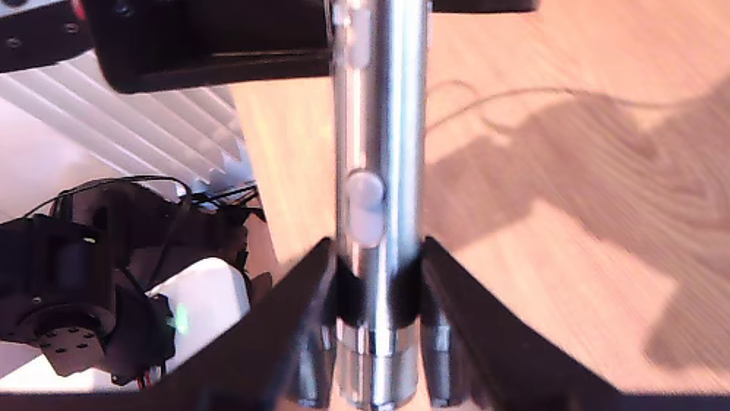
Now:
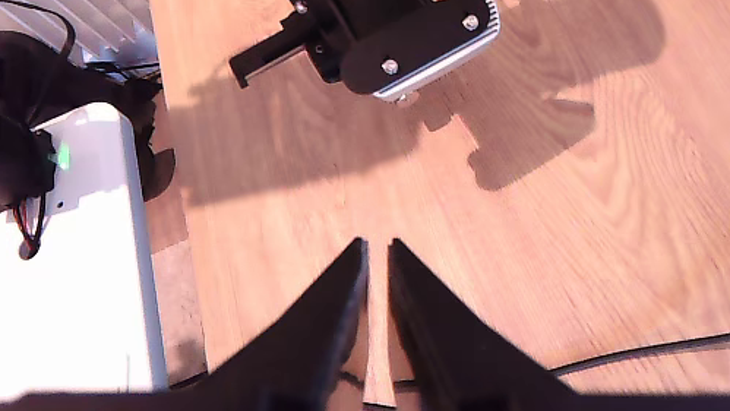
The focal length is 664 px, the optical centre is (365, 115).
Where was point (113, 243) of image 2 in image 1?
hidden
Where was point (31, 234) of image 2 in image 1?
hidden
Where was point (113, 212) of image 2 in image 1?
hidden
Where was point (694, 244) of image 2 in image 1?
out of view
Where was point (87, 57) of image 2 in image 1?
[180, 192]
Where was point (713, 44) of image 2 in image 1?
out of view
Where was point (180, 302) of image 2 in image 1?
out of view
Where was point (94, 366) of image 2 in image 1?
out of view
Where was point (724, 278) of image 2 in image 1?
out of view
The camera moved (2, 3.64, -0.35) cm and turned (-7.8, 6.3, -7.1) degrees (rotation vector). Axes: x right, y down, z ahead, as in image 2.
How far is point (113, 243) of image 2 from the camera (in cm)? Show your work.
Match in image 1: hidden, so can't triangulate
Estimated depth ≈ 48.7 cm
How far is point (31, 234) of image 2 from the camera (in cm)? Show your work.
Match in image 1: hidden, so can't triangulate
Estimated depth ≈ 50.5 cm
